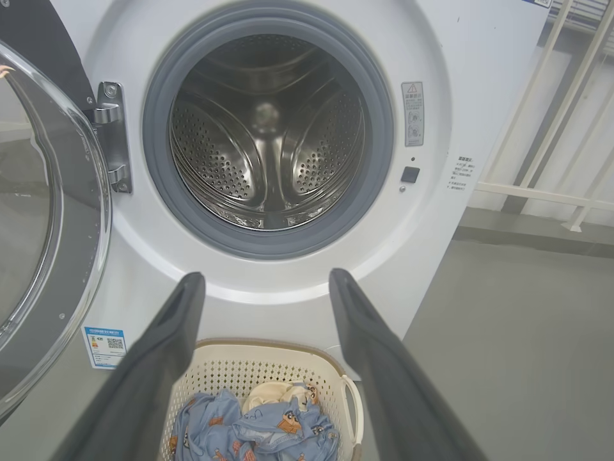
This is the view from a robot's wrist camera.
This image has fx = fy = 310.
In terms of distance from the camera, does point (304, 24) exceed point (433, 250)?
Nope
What's the camera's distance to point (547, 152)?
Around 130.3 centimeters
Depth check: is point (444, 192) in front of point (541, 194) from the camera's point of view?
Yep
